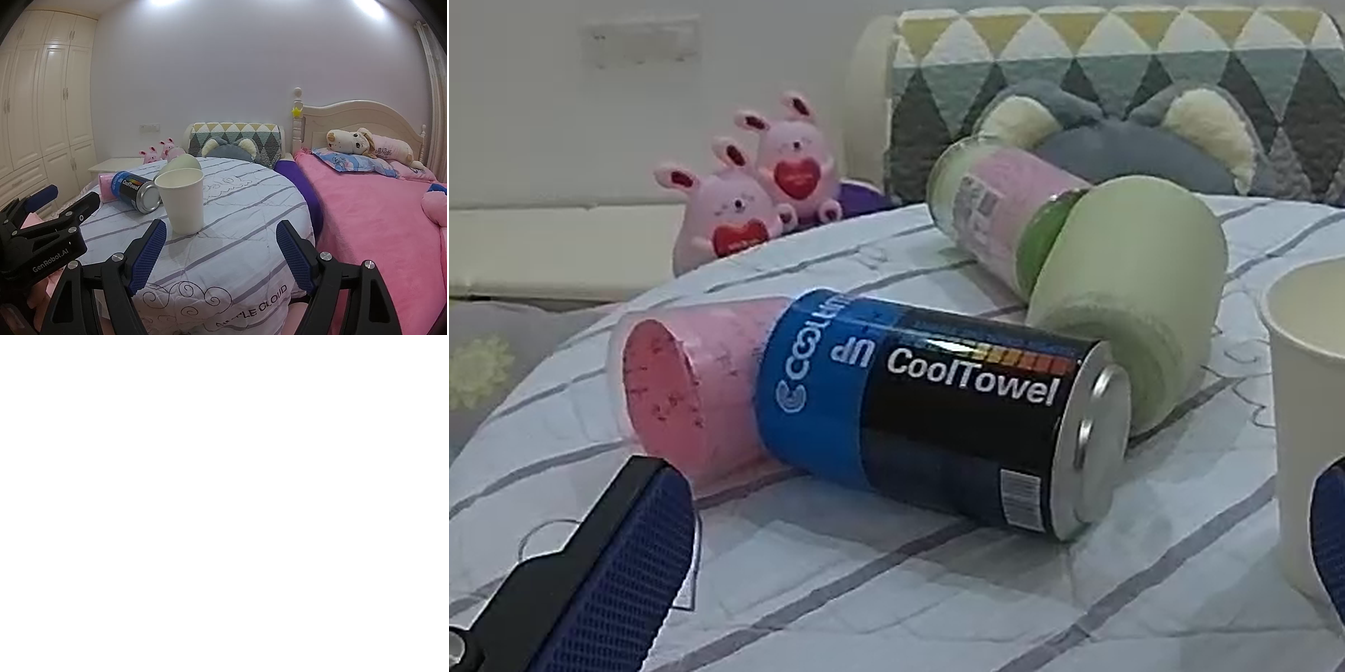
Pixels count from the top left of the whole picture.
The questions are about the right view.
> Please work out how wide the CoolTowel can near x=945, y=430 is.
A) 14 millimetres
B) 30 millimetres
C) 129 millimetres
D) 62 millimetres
D
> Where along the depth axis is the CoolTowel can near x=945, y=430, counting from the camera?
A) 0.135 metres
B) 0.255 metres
B
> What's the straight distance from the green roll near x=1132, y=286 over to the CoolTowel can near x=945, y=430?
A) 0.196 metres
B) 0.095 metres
B
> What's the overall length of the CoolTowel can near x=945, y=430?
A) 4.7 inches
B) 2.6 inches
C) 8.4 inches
A
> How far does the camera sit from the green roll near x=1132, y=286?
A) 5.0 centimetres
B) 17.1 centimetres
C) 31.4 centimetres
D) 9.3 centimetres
C
